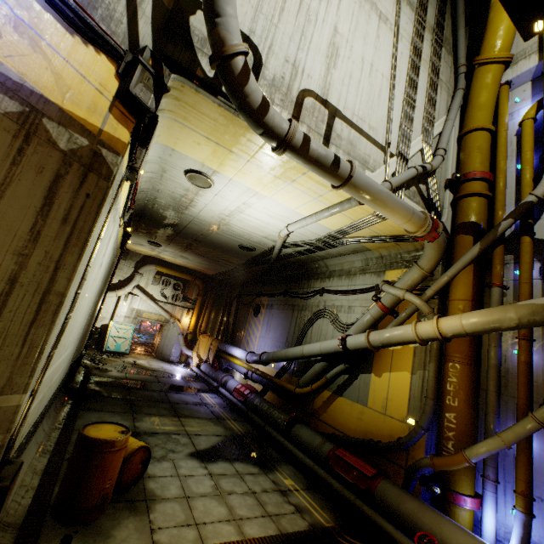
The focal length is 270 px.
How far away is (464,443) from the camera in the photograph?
604 centimetres

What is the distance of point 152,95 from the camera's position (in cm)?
390

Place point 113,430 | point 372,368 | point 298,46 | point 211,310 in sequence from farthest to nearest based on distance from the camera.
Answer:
1. point 211,310
2. point 372,368
3. point 298,46
4. point 113,430

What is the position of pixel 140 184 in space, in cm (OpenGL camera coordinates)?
(-414, 275, -858)

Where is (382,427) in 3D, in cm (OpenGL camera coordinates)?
(319, -452, -788)

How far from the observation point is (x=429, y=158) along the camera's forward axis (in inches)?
304

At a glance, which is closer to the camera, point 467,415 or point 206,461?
point 467,415

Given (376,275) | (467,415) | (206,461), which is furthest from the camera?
(376,275)

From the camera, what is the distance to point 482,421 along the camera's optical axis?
20.9 feet

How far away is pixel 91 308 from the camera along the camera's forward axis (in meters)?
8.38

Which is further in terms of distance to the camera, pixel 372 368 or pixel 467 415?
pixel 372 368

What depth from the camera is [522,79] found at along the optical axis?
25.7 feet

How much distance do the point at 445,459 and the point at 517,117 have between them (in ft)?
30.5

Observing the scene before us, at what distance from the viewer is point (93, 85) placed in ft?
11.6

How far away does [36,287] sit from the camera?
126 inches

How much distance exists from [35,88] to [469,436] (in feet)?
31.3

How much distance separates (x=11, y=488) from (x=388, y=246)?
9845mm

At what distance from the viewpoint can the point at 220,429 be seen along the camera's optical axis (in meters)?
9.26

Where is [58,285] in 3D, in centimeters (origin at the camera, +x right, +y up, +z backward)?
(-268, -17, -341)

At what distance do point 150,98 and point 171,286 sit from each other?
1814cm

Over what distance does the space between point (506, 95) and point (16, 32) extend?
36.3 ft

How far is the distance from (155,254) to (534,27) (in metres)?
19.9

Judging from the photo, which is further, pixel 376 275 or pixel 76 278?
pixel 376 275
